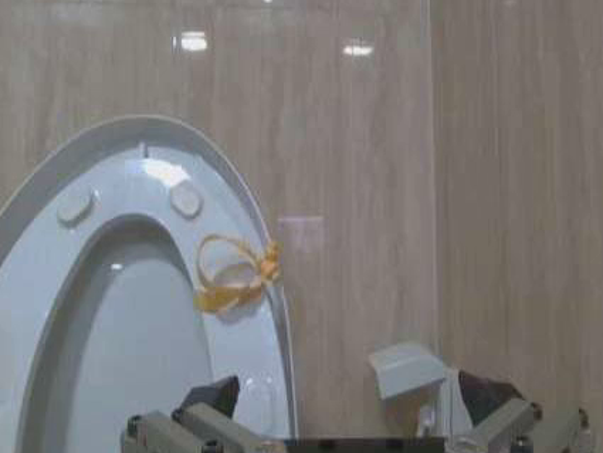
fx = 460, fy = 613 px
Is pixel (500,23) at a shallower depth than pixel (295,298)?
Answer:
yep
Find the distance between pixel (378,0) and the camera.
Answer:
approximately 0.852 m
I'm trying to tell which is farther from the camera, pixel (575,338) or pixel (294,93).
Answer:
pixel (294,93)
